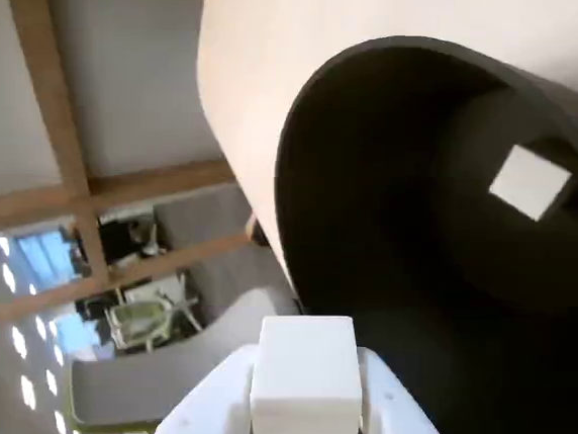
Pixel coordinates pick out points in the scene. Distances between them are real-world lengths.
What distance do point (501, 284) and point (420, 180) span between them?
6.7 centimetres

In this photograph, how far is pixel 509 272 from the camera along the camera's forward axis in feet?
0.60

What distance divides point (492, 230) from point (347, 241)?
0.235 feet

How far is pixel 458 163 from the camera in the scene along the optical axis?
0.19m

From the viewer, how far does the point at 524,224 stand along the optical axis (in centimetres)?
17.4

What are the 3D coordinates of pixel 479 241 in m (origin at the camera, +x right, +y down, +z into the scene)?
(0.100, 0.013, 0.193)

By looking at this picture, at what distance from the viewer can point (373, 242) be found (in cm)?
20.4

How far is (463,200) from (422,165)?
0.03 metres

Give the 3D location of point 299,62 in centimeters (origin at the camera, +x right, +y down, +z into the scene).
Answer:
(0.8, -12.2, 28.5)

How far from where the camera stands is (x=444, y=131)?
188 millimetres

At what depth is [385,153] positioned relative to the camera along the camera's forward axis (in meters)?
0.19

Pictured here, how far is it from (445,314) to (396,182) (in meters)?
0.07

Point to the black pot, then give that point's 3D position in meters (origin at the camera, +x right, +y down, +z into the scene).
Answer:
[373, 199], at (0.047, -0.009, 0.199)

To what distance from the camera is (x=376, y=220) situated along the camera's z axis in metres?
0.20

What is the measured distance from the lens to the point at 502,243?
184mm

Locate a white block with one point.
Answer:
(304, 372)
